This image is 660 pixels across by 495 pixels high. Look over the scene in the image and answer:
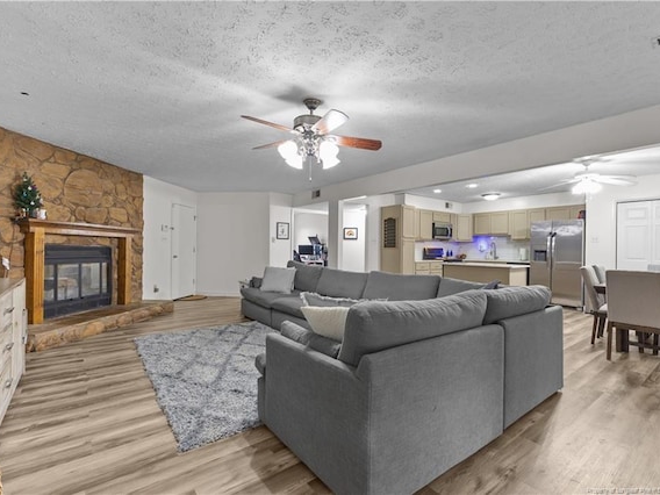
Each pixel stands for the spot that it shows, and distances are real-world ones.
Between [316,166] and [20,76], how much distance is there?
11.5 ft

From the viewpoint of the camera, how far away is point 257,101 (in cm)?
294

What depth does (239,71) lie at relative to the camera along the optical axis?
95.6 inches

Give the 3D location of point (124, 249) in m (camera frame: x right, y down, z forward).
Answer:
(-3.16, 0.03, 5.38)

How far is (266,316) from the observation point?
15.4ft

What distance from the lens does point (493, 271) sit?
19.6ft

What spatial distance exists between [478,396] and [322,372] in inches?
35.7

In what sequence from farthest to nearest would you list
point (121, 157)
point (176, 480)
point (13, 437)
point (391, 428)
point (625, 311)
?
1. point (121, 157)
2. point (625, 311)
3. point (13, 437)
4. point (176, 480)
5. point (391, 428)

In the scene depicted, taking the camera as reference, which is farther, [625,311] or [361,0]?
[625,311]

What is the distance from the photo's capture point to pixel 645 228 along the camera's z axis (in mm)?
5689

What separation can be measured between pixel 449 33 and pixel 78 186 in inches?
197

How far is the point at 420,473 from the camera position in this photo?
5.13 ft

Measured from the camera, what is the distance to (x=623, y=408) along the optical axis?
7.87 ft

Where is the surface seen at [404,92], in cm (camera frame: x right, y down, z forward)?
(60, -124, 272)

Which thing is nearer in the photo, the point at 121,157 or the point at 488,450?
the point at 488,450

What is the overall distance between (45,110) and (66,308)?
2.60 meters

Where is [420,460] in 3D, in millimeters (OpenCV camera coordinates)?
(414, 977, 1559)

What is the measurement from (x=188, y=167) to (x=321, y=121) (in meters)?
3.58

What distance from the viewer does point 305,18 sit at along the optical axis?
72.7 inches

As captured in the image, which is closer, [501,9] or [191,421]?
[501,9]

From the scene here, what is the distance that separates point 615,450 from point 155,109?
4.19 m

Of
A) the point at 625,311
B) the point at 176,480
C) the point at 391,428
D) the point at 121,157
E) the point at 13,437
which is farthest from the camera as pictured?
the point at 121,157

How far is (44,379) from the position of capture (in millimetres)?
2914
